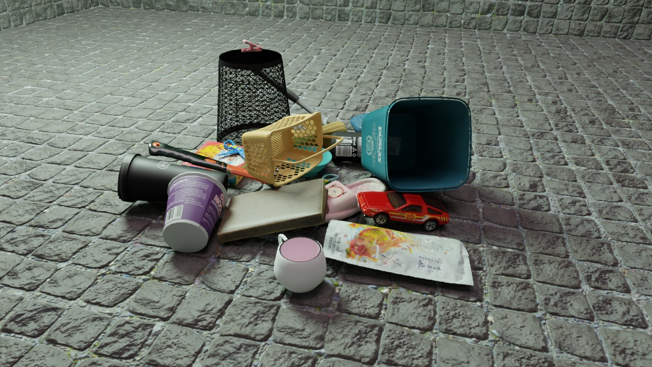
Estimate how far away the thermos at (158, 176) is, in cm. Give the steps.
Opposite edges: (118, 178), (228, 180)
Real span across the view ≈ 23.4 cm
Span in the image = √((228 - 118)² + (180 - 178)²) = 110 px
Focal length ≈ 470 px
Distance = focal length × real span / span in the image = 470 × 23.4 / 110 = 100.0 cm
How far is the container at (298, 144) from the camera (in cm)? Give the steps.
Opposite edges: (249, 173), (341, 137)
Real span across the view ≈ 21.8 cm
Span in the image = √((341 - 249)² + (173 - 137)²) = 99 px
Distance = focal length × real span / span in the image = 470 × 21.8 / 99 = 103.5 cm
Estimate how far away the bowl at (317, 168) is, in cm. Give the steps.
Opposite edges: (331, 152), (306, 177)
Real span across the view ≈ 8.8 cm
Span in the image = √((331 - 306)² + (177 - 152)²) = 35 px
Distance = focal length × real span / span in the image = 470 × 8.8 / 35 = 118.2 cm
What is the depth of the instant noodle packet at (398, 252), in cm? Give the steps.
Opposite edges: (323, 241), (470, 265)
Real span across the view ≈ 27.8 cm
Span in the image = √((470 - 323)² + (265 - 241)²) = 149 px
Distance = focal length × real span / span in the image = 470 × 27.8 / 149 = 87.7 cm
